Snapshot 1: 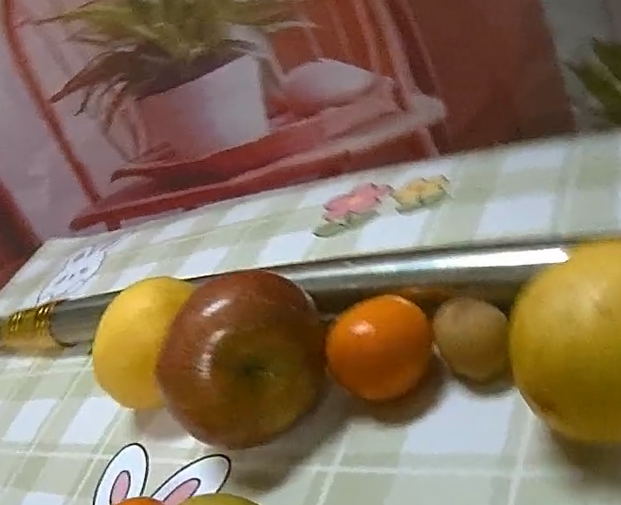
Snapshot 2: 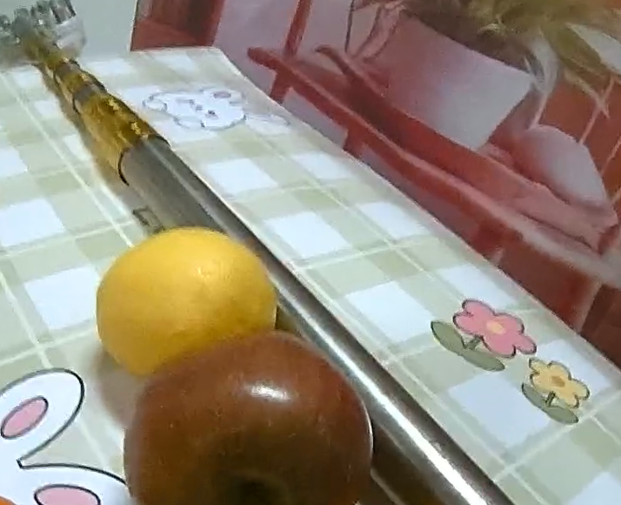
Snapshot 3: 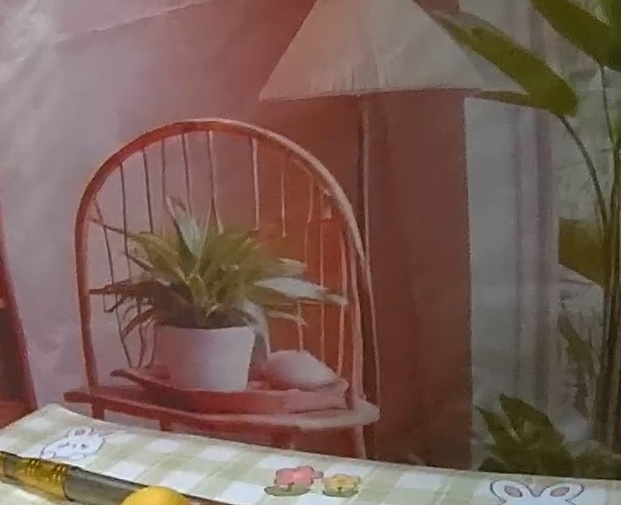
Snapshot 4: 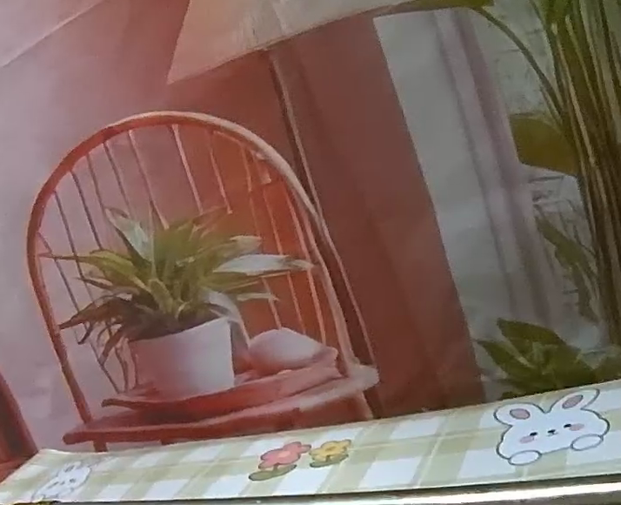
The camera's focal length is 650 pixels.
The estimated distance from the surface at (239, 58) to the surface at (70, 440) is 57.2 cm.
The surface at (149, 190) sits 71.8 cm from the camera.
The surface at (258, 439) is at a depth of 52.6 cm.
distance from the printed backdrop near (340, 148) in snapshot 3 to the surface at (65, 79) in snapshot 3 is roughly 39.9 cm
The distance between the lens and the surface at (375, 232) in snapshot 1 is 33.9 cm.
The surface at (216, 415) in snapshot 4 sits 76.7 cm from the camera.
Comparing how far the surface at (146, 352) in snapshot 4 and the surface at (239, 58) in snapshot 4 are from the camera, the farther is the surface at (146, 352) in snapshot 4.
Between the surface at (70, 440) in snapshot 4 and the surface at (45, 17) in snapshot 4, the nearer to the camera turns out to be the surface at (45, 17) in snapshot 4.
